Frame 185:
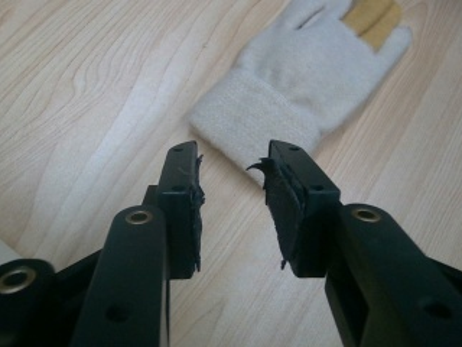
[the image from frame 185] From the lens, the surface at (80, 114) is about 19 centimeters away.
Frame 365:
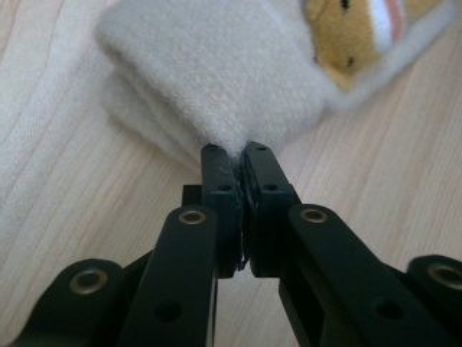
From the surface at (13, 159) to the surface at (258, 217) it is 10 centimeters.
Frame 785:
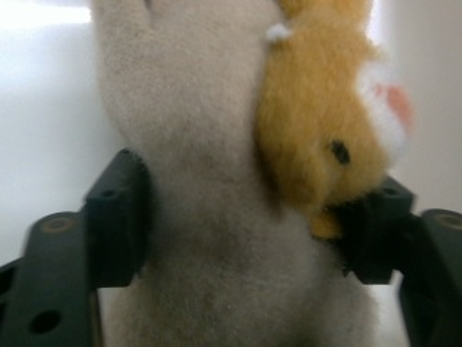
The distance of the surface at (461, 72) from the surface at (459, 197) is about 6 centimeters.
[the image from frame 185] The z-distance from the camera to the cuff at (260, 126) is 19 centimeters.
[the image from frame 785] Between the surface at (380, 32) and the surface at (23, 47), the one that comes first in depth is the surface at (23, 47).
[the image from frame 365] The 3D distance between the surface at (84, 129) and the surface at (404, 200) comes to 15 centimeters.
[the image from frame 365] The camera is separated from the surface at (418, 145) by 17 centimeters.
